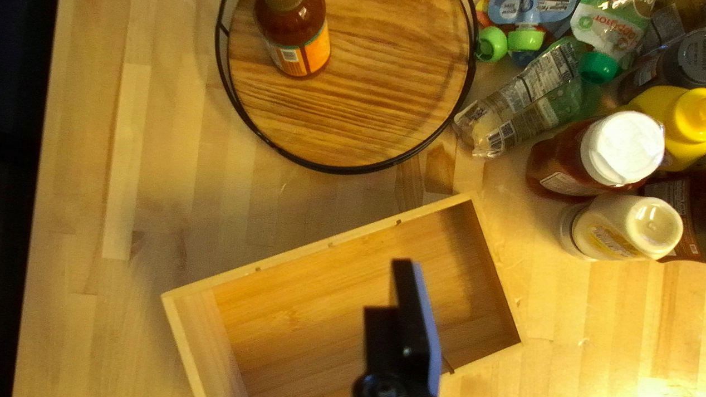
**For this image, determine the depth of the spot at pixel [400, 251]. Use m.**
About 0.562 metres

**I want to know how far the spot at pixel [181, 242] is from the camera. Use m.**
About 0.574 metres

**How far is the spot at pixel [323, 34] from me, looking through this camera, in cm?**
About 48.3 centimetres

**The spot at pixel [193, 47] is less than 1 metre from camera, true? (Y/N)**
Y

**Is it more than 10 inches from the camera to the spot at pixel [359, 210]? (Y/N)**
Y

